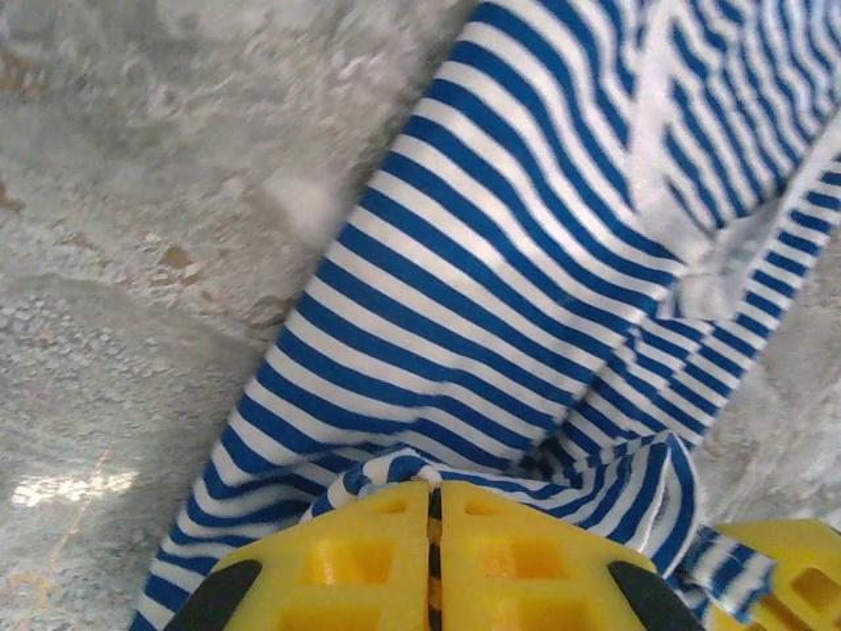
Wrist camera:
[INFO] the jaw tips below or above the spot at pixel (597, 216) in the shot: below
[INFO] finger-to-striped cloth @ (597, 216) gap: 3.9 in
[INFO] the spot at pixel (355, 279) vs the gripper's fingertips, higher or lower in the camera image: higher
